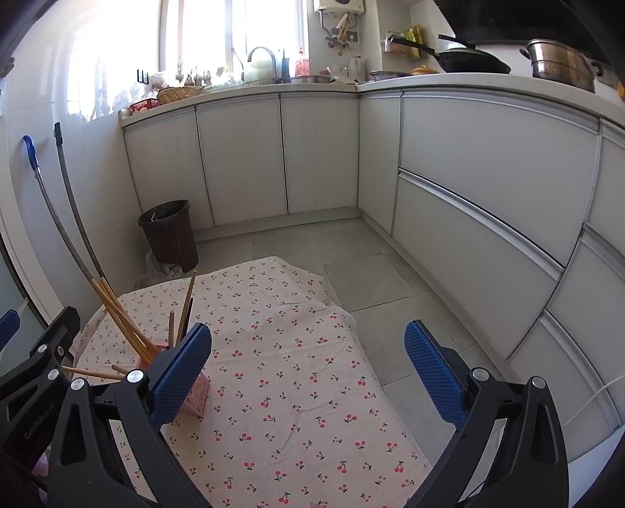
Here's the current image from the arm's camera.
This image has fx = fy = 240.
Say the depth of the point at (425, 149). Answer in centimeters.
roughly 68.7 centimeters

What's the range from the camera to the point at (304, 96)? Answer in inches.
roughly 38.1 inches

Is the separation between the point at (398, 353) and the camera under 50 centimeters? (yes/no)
no

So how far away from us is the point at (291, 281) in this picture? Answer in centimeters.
roughly 53.8 centimeters

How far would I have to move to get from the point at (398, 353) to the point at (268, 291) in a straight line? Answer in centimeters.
roughly 43.7 centimeters

